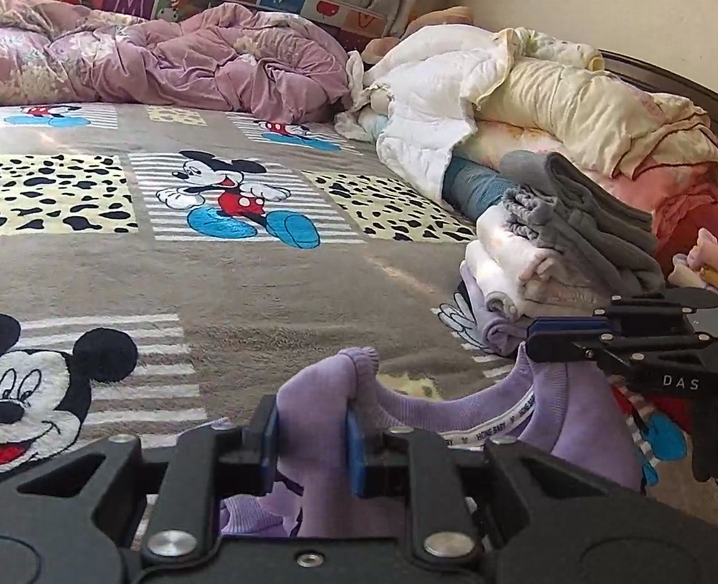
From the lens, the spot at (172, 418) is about 12.3 inches away.
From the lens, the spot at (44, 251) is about 16.7 inches away.
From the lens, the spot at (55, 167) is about 24.1 inches away.
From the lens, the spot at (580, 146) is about 28.9 inches away.
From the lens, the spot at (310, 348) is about 17.2 inches away.
